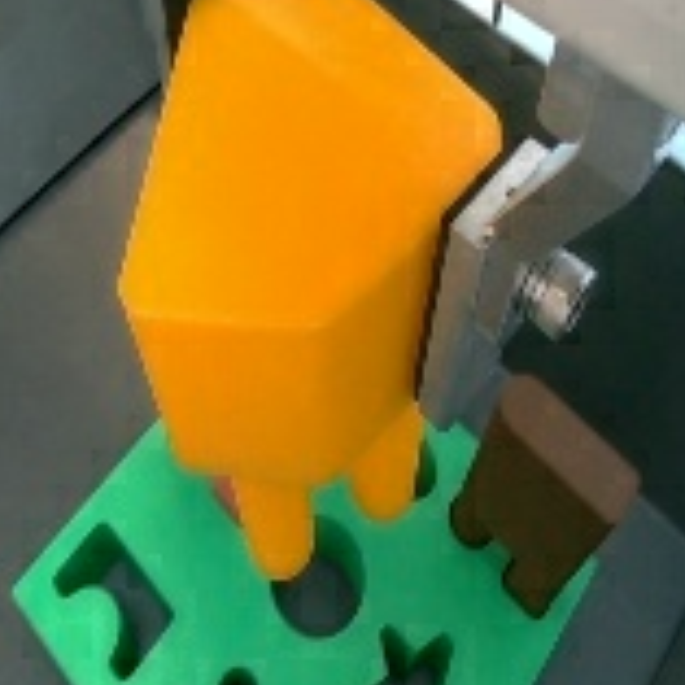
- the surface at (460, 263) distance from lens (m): 0.118
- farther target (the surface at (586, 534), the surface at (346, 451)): surface at (586, 534)
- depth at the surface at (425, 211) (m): 0.117
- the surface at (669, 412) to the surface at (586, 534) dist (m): 0.155
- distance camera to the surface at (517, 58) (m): 0.407
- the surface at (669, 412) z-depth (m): 0.423
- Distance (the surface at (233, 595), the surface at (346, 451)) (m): 0.249
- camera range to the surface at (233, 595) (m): 0.362
